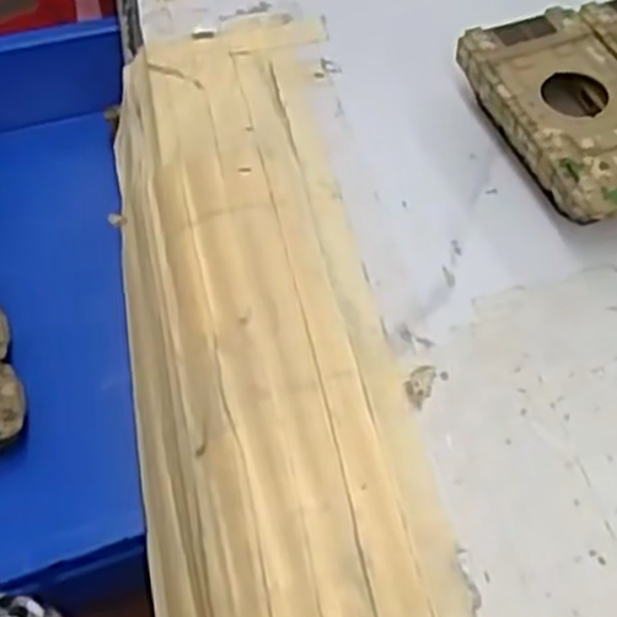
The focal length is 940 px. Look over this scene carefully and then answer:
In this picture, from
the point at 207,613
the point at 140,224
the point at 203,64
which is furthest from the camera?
the point at 203,64

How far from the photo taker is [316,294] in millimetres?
303

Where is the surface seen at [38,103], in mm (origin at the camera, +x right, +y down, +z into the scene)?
(-191, -146, 677)

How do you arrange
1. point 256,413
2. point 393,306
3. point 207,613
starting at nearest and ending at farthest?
point 207,613
point 256,413
point 393,306

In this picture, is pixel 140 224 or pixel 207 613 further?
pixel 140 224

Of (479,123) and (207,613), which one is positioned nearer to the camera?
(207,613)

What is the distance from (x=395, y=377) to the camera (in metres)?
0.288

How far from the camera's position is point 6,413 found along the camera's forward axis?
0.540m

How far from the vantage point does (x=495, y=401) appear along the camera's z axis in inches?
11.12

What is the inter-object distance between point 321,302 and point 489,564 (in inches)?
3.74

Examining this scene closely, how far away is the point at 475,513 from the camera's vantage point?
262 mm

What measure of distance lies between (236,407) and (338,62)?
16.6 centimetres

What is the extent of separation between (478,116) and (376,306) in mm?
96

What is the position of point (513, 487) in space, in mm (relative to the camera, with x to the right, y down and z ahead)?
(58, 50, 267)

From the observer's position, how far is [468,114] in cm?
35.3

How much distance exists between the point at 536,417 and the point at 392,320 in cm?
5.5

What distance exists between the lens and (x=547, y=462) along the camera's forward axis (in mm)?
270

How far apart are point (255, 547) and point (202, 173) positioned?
0.139 metres

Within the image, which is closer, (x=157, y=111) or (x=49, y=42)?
(x=157, y=111)

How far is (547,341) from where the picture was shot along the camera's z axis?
293mm

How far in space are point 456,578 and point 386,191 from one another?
0.141 meters

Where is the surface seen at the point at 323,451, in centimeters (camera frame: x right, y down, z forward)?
(0.5, 4.0, 26.8)

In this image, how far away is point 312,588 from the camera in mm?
245
